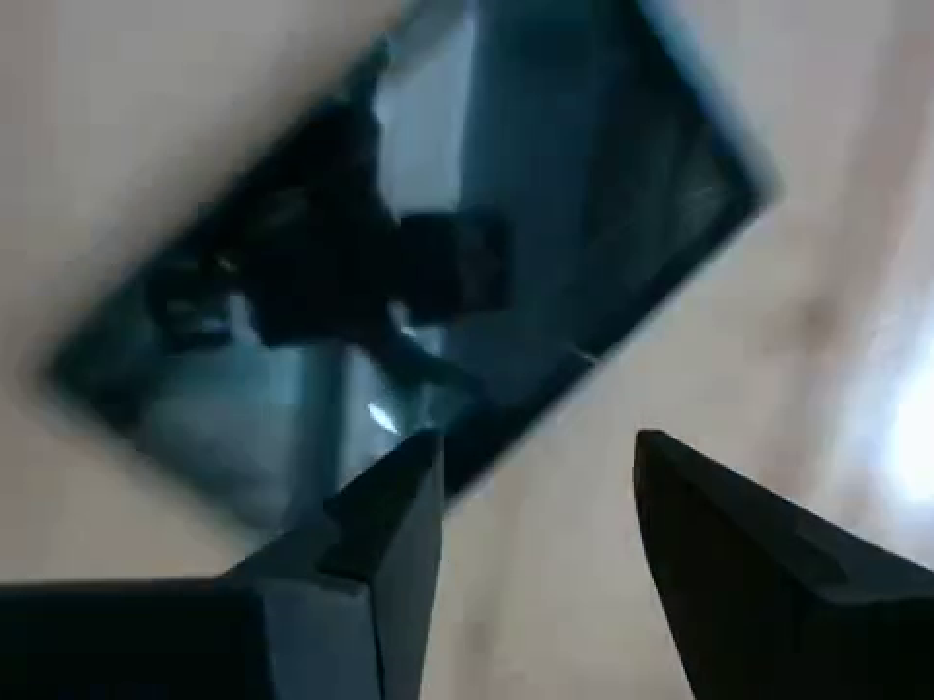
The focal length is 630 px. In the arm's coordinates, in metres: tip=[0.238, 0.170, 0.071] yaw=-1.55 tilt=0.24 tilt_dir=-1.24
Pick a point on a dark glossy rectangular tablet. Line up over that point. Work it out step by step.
Dark glossy rectangular tablet: pixel (436, 253)
Where the gripper would land: (465, 335)
Error right in the image ≈ -0.007 m
Error up in the image ≈ 0.024 m
Image right, in the arm's axes = (cos(yaw), sin(yaw)) = (cos(-1.55), sin(-1.55)) = (0.021, -1.000)
Image up, in the arm's axes = (-sin(yaw), cos(yaw)) = (1.000, 0.021)
Move = error right · image right + error up · image up = -0.007 · (0.021, -1.000) + 0.024 · (1.000, 0.021) = (0.024, 0.008) m
Goal = tip + move = (0.238, 0.170) + (0.024, 0.008) = (0.262, 0.178) m
Distance to move = √(0.024² + 0.008²) = 0.025 m
Lined up before moving (within 0.02 m)? 0.025 ≥ 0.02, so no
